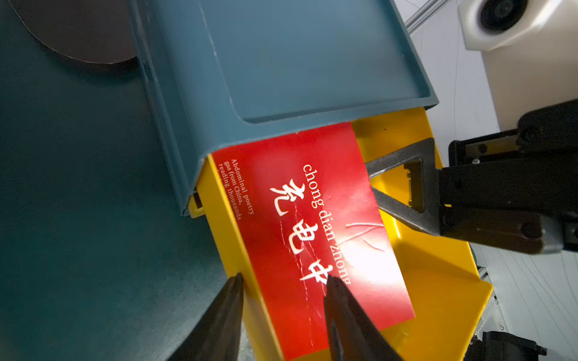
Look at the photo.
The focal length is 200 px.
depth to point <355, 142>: 125mm
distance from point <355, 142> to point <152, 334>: 268mm
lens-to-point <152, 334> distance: 212mm
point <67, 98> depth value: 226mm
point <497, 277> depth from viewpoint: 580mm
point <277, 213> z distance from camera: 105mm
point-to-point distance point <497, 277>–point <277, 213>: 816mm
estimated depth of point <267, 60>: 96mm
